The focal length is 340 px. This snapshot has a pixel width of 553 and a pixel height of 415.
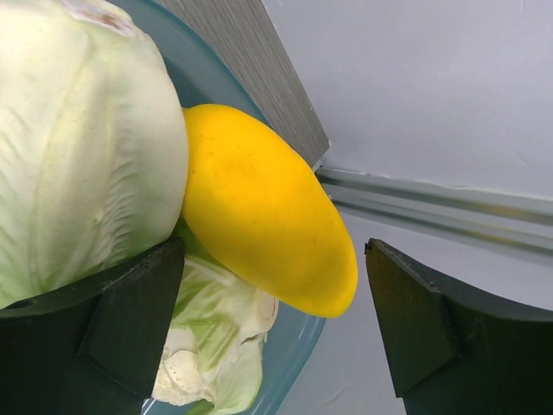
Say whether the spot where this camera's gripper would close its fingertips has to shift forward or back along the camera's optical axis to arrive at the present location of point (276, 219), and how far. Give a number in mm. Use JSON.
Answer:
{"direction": "back", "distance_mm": 19}

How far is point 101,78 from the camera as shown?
0.091 meters

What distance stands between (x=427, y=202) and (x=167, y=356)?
220mm

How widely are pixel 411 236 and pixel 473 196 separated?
0.058m

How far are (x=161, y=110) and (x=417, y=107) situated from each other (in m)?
0.189

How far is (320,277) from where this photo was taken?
0.480 feet

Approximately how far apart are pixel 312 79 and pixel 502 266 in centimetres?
19.8

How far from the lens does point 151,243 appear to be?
4.82 inches

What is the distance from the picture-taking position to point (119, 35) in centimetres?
9.5

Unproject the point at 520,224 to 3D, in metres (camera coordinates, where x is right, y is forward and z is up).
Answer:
(0.161, 0.222, -0.011)

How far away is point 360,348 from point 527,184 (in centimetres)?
15.6

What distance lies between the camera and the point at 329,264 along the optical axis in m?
0.147

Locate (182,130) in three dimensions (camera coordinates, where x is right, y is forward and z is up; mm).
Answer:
(-31, 110, 25)

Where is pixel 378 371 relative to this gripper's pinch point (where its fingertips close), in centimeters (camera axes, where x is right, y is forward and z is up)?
(6.7, 6.5, -8.7)

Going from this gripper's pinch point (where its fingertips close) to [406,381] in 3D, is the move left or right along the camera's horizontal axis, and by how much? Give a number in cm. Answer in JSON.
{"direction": "right", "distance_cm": 4.2}

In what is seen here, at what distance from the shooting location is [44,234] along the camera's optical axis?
0.091 metres

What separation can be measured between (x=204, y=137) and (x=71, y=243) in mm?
55

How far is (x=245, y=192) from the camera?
126 mm

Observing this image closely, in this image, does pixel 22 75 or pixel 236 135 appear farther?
pixel 236 135

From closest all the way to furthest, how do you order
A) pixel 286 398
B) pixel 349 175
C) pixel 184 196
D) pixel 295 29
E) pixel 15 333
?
pixel 15 333
pixel 184 196
pixel 286 398
pixel 295 29
pixel 349 175

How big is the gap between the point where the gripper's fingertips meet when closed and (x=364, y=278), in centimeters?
14.9

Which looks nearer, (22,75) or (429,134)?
(22,75)

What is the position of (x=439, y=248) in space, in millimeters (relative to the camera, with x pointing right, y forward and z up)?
(127, 264, -33)

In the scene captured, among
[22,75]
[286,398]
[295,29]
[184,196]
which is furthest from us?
[295,29]

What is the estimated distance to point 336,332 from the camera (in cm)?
24.6

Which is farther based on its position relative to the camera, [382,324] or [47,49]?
[382,324]

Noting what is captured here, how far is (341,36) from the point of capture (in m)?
0.229
